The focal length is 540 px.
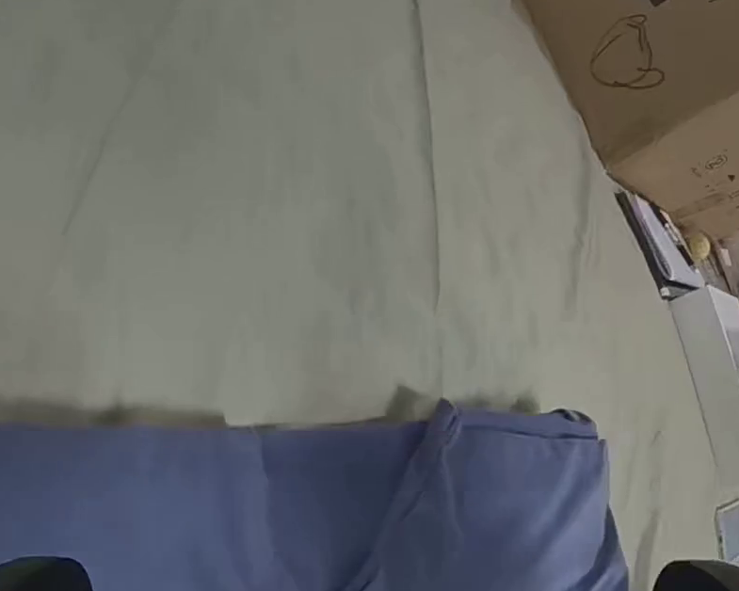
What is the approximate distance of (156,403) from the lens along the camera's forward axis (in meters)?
0.20

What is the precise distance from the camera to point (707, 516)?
0.52m

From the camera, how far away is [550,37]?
32.51 inches

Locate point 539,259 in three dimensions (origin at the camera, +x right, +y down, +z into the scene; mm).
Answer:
(150, -33, 457)

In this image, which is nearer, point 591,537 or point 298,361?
point 298,361

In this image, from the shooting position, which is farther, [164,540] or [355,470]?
[355,470]

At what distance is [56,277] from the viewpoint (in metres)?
0.20

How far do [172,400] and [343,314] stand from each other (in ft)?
0.36

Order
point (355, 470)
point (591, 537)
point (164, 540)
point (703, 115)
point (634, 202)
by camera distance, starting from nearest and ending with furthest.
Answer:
point (164, 540) → point (355, 470) → point (591, 537) → point (703, 115) → point (634, 202)

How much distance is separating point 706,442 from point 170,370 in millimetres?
670

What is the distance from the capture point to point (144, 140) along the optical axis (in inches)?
9.82

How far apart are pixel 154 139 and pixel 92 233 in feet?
0.22

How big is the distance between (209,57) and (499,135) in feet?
1.01

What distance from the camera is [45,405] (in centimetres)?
17.6

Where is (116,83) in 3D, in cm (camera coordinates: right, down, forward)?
(-13.4, -11.3, 25.0)

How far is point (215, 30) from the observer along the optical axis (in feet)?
1.03

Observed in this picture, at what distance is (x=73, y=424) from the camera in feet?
0.59

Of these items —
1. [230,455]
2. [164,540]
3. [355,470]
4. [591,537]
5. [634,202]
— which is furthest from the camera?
[634,202]

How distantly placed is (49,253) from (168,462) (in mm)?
100

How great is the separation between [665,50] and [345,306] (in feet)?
2.25

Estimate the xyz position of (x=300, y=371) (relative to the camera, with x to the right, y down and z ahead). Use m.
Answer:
(-0.034, 0.037, 0.257)

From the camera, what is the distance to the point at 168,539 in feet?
0.59

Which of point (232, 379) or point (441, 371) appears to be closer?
point (232, 379)
